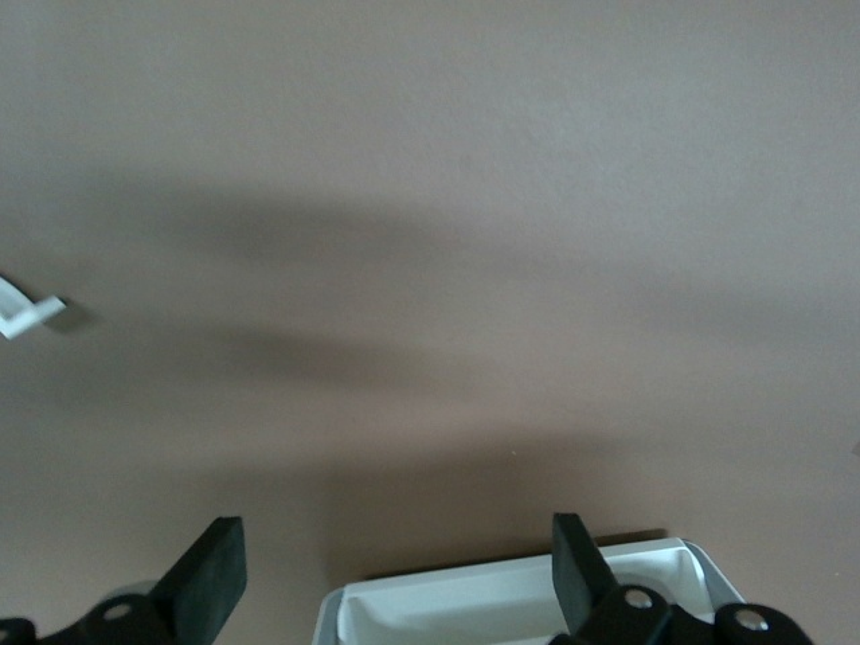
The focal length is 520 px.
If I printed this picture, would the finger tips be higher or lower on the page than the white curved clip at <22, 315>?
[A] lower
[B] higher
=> A
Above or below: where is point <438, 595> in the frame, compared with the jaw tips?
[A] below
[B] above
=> A
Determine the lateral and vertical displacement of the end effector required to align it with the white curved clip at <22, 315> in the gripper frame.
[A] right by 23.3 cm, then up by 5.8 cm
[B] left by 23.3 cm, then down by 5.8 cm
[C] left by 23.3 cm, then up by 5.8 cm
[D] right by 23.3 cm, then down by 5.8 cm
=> C
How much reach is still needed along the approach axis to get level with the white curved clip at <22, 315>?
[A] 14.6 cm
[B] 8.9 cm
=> A
